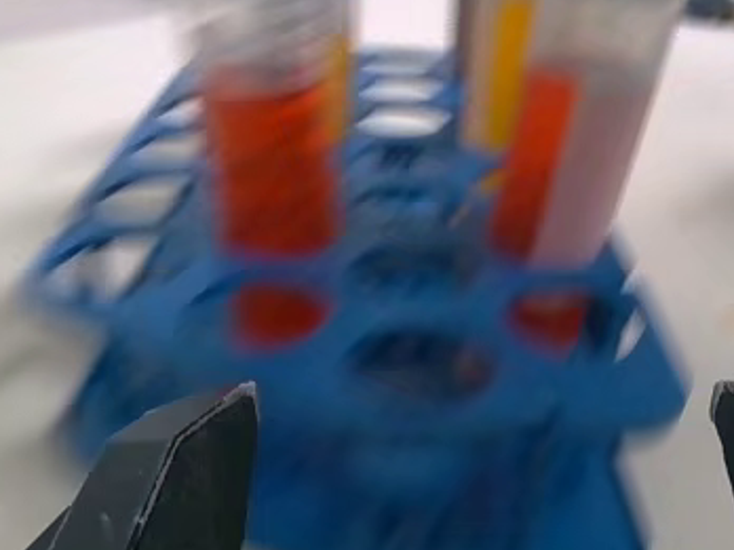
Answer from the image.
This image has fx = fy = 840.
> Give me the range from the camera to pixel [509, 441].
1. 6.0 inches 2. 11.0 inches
1.
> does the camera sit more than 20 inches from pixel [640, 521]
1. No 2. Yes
1.
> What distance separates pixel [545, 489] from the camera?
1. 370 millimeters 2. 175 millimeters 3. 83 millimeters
2.
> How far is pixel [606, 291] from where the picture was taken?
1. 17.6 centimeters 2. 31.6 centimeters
1.
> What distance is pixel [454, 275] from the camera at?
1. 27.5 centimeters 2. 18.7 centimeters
2.
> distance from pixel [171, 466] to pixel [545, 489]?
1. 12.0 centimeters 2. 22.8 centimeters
1.
